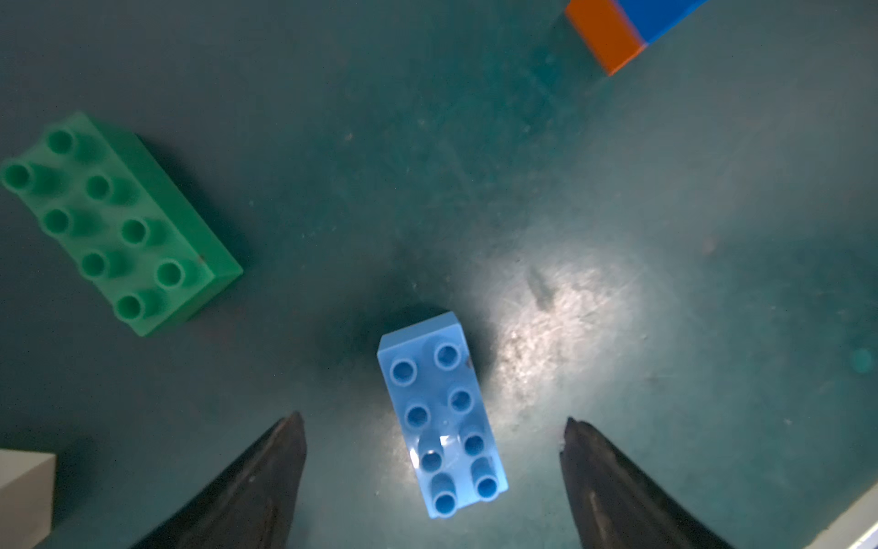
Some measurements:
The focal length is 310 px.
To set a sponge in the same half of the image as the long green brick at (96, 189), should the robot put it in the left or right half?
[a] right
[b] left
b
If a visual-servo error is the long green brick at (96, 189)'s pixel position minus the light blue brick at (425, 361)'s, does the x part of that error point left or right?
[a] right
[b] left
b
